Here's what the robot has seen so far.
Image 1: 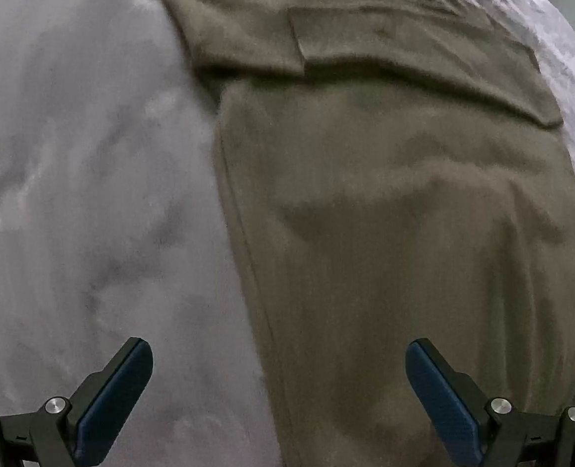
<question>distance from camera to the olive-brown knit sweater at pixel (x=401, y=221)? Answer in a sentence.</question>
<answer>Looking through the camera, the olive-brown knit sweater at pixel (x=401, y=221) is about 19.1 cm away.</answer>
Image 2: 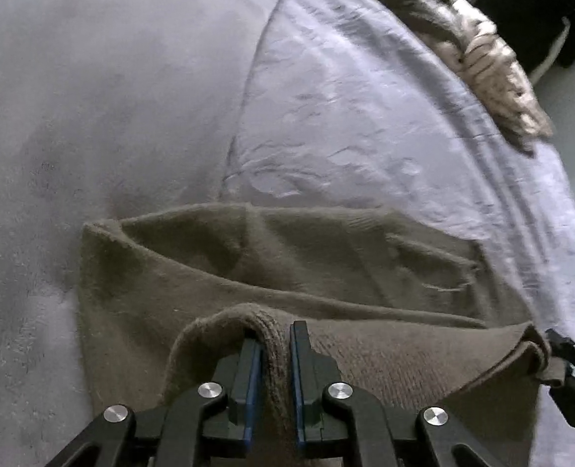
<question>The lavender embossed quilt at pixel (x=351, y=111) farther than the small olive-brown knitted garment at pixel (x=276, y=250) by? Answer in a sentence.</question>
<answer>Measured from the camera, the lavender embossed quilt at pixel (x=351, y=111) sits behind the small olive-brown knitted garment at pixel (x=276, y=250) by 8.2 cm.</answer>
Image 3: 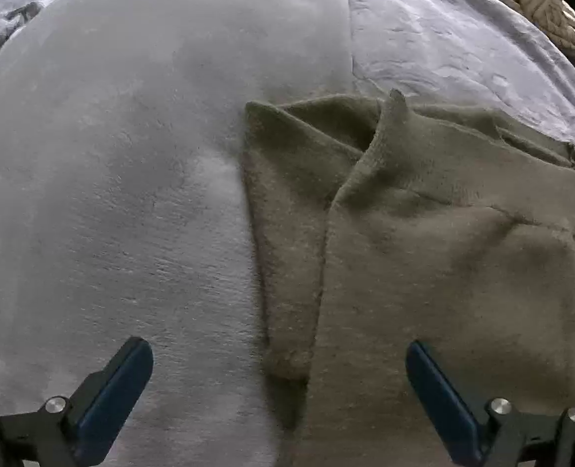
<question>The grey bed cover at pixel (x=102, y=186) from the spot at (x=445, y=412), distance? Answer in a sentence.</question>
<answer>The estimated distance from the spot at (x=445, y=412) to the grey bed cover at pixel (x=102, y=186) is 18.7 cm.</answer>
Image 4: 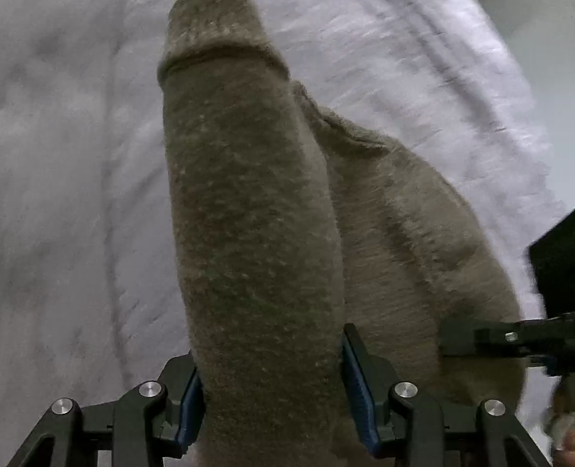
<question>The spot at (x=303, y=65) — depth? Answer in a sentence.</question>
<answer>The estimated depth of the spot at (x=303, y=65) from the camera is 23.0 cm.</answer>
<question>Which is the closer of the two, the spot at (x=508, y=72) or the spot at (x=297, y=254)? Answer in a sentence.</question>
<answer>Out of the spot at (x=508, y=72) and the spot at (x=297, y=254), closest to the camera is the spot at (x=297, y=254).</answer>
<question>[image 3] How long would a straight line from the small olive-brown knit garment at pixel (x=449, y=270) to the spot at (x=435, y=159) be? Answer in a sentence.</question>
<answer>The 3D distance between the small olive-brown knit garment at pixel (x=449, y=270) and the spot at (x=435, y=159) comes to 8.1 cm.</answer>
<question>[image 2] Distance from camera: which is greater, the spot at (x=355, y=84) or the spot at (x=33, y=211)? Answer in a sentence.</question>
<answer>Comparing the spot at (x=355, y=84) with the spot at (x=33, y=211), the object at greater depth is the spot at (x=355, y=84).</answer>
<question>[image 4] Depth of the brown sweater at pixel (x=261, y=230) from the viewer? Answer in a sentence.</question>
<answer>The depth of the brown sweater at pixel (x=261, y=230) is 8.3 cm.</answer>
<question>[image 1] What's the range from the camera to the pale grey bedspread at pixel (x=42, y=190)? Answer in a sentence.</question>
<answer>Relative to the camera, the pale grey bedspread at pixel (x=42, y=190) sits at a depth of 14.1 cm.</answer>
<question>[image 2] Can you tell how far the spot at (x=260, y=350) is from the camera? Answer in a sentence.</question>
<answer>Judging by eye, the spot at (x=260, y=350) is 9.8 cm from the camera.</answer>
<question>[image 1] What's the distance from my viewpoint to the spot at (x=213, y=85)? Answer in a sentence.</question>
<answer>The camera is separated from the spot at (x=213, y=85) by 19.4 cm.</answer>
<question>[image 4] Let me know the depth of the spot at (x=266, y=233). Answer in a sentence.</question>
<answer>The image puts the spot at (x=266, y=233) at a depth of 8.3 cm.</answer>
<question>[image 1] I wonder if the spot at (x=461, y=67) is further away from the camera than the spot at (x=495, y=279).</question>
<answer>Yep</answer>
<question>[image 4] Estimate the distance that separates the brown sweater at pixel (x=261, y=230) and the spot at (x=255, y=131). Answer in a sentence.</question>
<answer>The distance of the brown sweater at pixel (x=261, y=230) from the spot at (x=255, y=131) is about 2.9 cm.</answer>
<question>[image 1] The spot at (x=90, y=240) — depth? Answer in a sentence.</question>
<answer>Seen from the camera, the spot at (x=90, y=240) lies at a depth of 14.1 cm.</answer>
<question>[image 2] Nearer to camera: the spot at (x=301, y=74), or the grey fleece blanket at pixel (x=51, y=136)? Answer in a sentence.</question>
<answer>Of the spot at (x=301, y=74) and the grey fleece blanket at pixel (x=51, y=136), the shallower in depth is the grey fleece blanket at pixel (x=51, y=136).</answer>
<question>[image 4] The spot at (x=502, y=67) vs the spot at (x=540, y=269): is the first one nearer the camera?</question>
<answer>Nope</answer>
